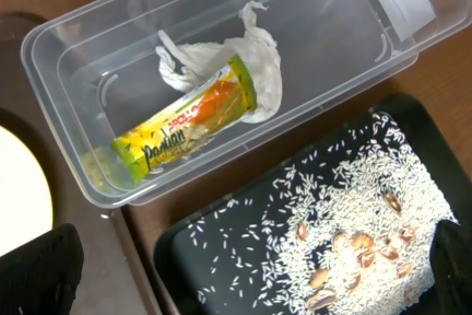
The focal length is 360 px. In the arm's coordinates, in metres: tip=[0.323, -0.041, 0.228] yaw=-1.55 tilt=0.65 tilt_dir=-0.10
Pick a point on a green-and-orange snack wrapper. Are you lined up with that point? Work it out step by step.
Green-and-orange snack wrapper: pixel (212, 107)
Spot straight below the gripper: (225, 217)
Error right in the picture ~ -0.014 m
Error up in the picture ~ 0.092 m
Picture right, in the arm's axes = (cos(yaw), sin(yaw)) = (cos(-1.55), sin(-1.55)) = (0.021, -1.000)
Picture up, in the arm's axes = (-sin(yaw), cos(yaw)) = (1.000, 0.021)
Move = error right * picture right + error up * picture up = -0.014 * (0.021, -1.000) + 0.092 * (1.000, 0.021) = (0.092, 0.016) m
Target = tip + move = (0.323, -0.041) + (0.092, 0.016) = (0.415, -0.025) m
Length of the move = sqrt(0.092**2 + 0.016**2) = 0.093 m
Lined up (within 0.02 m)? 0.093 >= 0.02, so no
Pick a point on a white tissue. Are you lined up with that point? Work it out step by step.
White tissue: pixel (202, 56)
Spot straight below the gripper: (225, 217)
Error right in the picture ~ -0.025 m
Error up in the picture ~ 0.141 m
Picture right, in the arm's axes = (cos(yaw), sin(yaw)) = (cos(-1.55), sin(-1.55)) = (0.021, -1.000)
Picture up, in the arm's axes = (-sin(yaw), cos(yaw)) = (1.000, 0.021)
Move = error right * picture right + error up * picture up = -0.025 * (0.021, -1.000) + 0.141 * (1.000, 0.021) = (0.140, 0.028) m
Target = tip + move = (0.323, -0.041) + (0.140, 0.028) = (0.463, -0.013) m
Length of the move = sqrt(0.140**2 + 0.028**2) = 0.143 m
Lined up (within 0.02 m)? 0.143 >= 0.02, so no
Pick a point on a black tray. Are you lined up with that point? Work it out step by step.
Black tray: pixel (180, 269)
Spot straight below the gripper: (225, 217)
Error right in the picture ~ -0.040 m
Error up in the picture ~ -0.045 m
Picture right, in the arm's axes = (cos(yaw), sin(yaw)) = (cos(-1.55), sin(-1.55)) = (0.021, -1.000)
Picture up, in the arm's axes = (-sin(yaw), cos(yaw)) = (1.000, 0.021)
Move = error right * picture right + error up * picture up = -0.040 * (0.021, -1.000) + (-0.045) * (1.000, 0.021) = (-0.046, 0.039) m
Target = tip + move = (0.323, -0.041) + (-0.046, 0.039) = (0.277, -0.002) m
Length of the move = sqrt((-0.046)**2 + 0.039**2) = 0.060 m
Lined up (within 0.02 m)? 0.060 >= 0.02, so no
